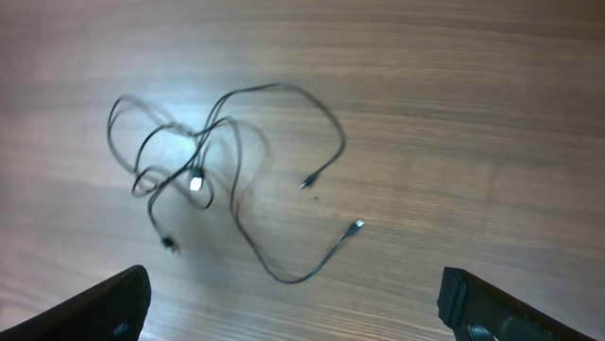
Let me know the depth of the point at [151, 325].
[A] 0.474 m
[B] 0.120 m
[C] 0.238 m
[A] 0.474 m
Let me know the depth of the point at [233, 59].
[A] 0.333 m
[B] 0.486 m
[B] 0.486 m
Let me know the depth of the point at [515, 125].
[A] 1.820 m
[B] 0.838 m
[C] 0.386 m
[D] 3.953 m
[C] 0.386 m
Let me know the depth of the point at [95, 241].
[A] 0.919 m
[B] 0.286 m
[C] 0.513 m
[C] 0.513 m
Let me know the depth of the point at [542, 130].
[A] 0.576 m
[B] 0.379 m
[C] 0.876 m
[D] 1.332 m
[B] 0.379 m
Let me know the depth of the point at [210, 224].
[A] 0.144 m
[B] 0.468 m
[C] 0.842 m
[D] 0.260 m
[B] 0.468 m
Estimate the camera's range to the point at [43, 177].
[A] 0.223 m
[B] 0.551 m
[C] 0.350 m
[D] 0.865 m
[B] 0.551 m
